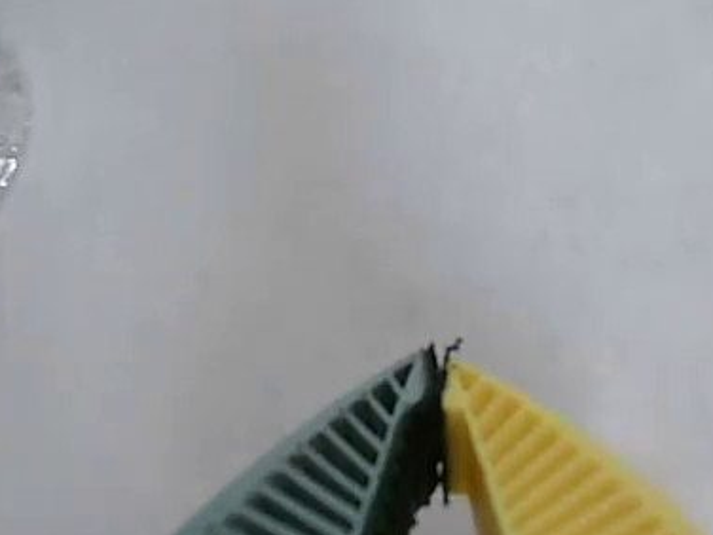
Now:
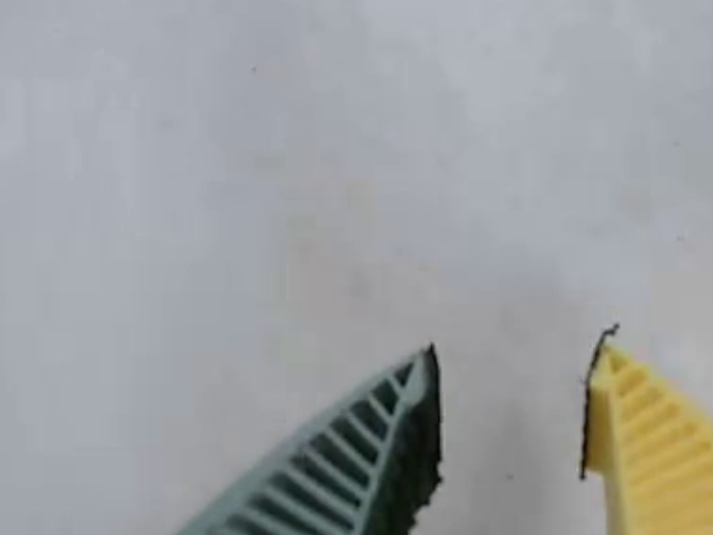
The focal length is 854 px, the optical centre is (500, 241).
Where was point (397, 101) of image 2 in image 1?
[453, 129]
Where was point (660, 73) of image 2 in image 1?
out of view
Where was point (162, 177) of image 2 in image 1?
[219, 194]
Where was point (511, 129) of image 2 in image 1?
[565, 161]
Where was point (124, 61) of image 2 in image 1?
[187, 80]
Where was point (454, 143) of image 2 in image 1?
[508, 172]
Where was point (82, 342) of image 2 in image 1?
[133, 353]
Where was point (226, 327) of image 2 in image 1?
[275, 344]
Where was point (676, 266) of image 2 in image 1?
out of view
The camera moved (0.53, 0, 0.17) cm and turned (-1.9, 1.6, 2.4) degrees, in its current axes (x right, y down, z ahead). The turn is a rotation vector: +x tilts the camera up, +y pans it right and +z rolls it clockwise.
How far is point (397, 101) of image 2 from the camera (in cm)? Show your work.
Same point in image 1: (453, 129)
Lens distortion: small
Without the rotation = (453, 129) rotated by (1.9, -1.6, -2.4) degrees = (423, 102)
Disparity in x = 423 − 397 = 26 px
Pixels from centre = 423 − 500 = -77 px
Depth = (focal length × move right − pixels from centre × move ahead) / disparity = (854 × 0.53 − (-77) × 0.17) / 26 = (452.62 − (-13.09)) / 26 = 465.71 / 26 = 17.9 cm
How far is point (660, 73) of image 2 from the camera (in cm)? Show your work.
Same point in image 1: out of view, so can't triangulate
Depth by eye ≈ 16.2 cm
